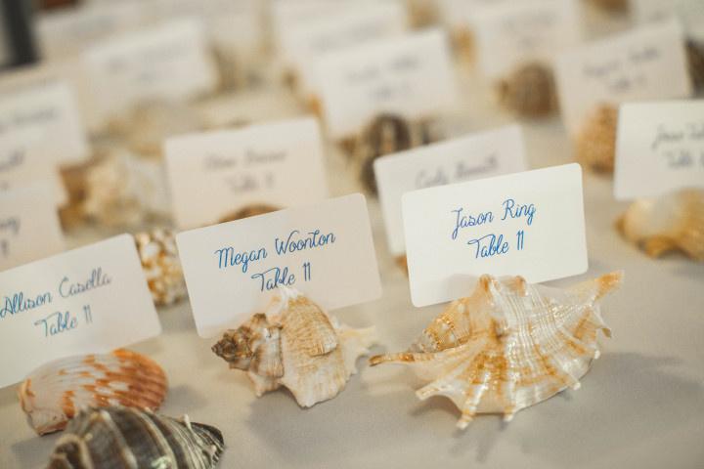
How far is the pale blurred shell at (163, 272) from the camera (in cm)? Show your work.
Edges: (152, 229), (172, 304)
Actual span ≈ 4.1 cm
Span in pixels = sqrt((172 - 152)^2 + (304 - 229)^2) = 78 px
Focal length ≈ 960 px
Distance from the camera = focal length * actual span / span in pixels = 960 * 4.1 / 78 = 50.5 cm
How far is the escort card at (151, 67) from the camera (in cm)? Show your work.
Edges: (86, 85), (211, 51)
Actual span ≈ 10.1 cm
Span in pixels = sqrt((211 - 86)^2 + (85 - 51)^2) = 130 px
Distance from the camera = focal length * actual span / span in pixels = 960 * 10.1 / 130 = 74.6 cm
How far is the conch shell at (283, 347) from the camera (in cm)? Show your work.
Edges: (234, 327), (337, 394)
Actual span ≈ 5.4 cm
Span in pixels = sqrt((337 - 234)^2 + (394 - 327)^2) = 123 px
Distance from the camera = focal length * actual span / span in pixels = 960 * 5.4 / 123 = 42.1 cm
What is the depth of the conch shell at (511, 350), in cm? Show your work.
Edges: (371, 364), (620, 274)
Actual span ≈ 11.2 cm
Span in pixels = sqrt((620 - 371)^2 + (364 - 274)^2) = 265 px
Distance from the camera = focal length * actual span / span in pixels = 960 * 11.2 / 265 = 40.6 cm
